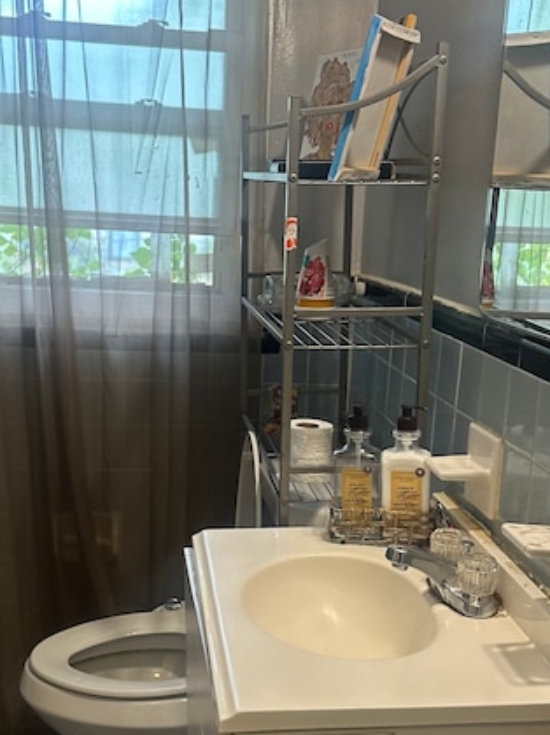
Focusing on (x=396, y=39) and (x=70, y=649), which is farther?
(x=70, y=649)

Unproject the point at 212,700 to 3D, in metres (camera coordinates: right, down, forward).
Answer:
(-0.08, 0.42, 1.23)

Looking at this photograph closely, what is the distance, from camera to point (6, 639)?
2.41 m

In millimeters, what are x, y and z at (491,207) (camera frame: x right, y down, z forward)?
(329, -242, 1556)

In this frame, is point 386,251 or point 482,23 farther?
point 386,251

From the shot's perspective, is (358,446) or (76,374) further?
(76,374)

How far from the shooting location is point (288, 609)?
5.10ft

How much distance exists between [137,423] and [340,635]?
997 mm

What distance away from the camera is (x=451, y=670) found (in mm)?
1241

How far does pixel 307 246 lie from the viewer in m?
2.37

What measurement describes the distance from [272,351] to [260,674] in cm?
137

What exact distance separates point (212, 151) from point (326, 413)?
66 centimetres

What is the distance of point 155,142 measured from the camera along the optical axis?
2282 millimetres

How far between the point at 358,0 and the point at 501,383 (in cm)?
128

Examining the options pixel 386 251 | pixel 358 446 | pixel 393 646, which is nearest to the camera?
pixel 393 646

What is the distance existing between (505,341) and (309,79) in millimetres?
1155

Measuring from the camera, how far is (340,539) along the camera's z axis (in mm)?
1643

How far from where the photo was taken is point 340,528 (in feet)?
5.40

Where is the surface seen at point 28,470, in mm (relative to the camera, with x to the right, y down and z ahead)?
(-589, 248, 2367)

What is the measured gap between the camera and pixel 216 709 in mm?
1169

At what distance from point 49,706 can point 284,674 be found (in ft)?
3.16

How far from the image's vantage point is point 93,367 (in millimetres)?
2351

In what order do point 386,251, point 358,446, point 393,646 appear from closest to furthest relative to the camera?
point 393,646
point 358,446
point 386,251
